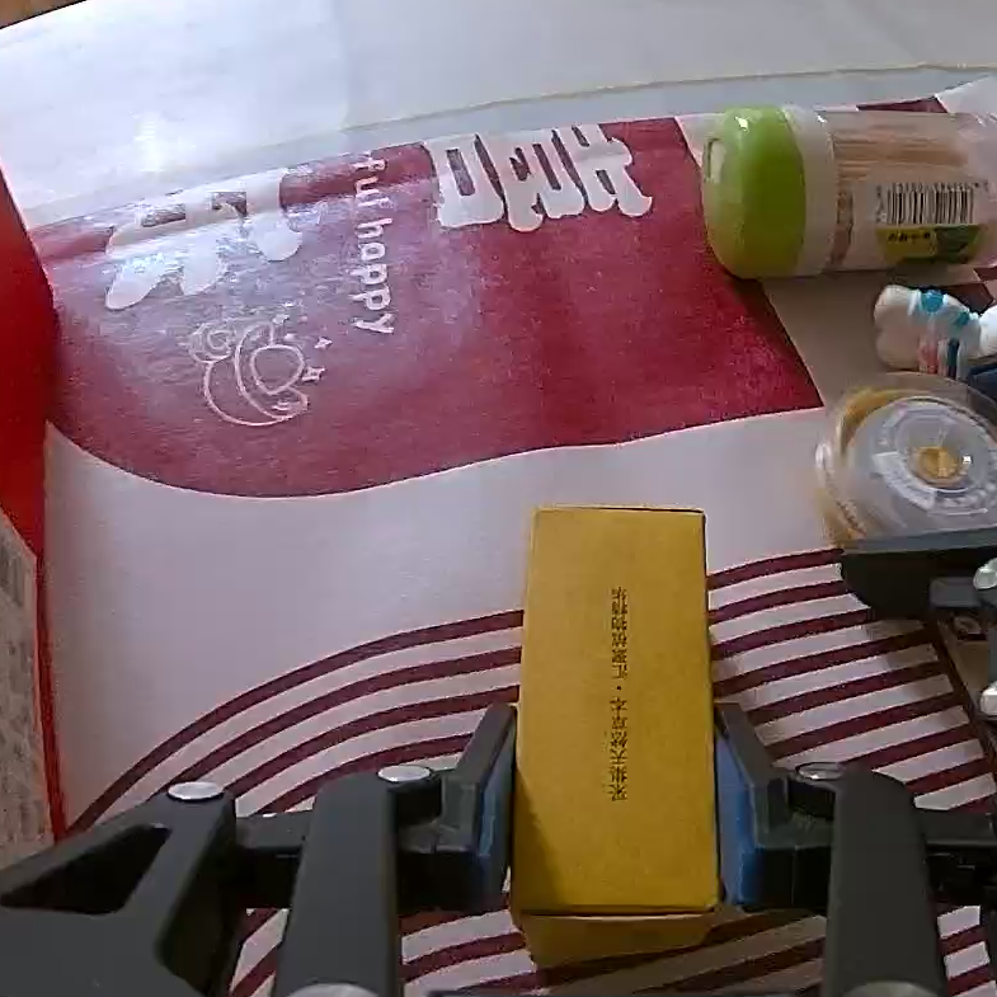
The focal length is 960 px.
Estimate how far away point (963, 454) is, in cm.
19.0
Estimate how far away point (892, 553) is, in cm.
16.9
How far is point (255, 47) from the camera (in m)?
0.325
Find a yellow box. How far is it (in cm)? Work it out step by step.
Position in the image: (611, 850)
Edge pixels: (517, 736), (711, 736)
Size in pixels = 711 - 517 = 194 px
Actual size: about 2.8 cm
Depth = focal length * actual size / size in pixels = 960 * 2.8 / 194 = 13.9 cm
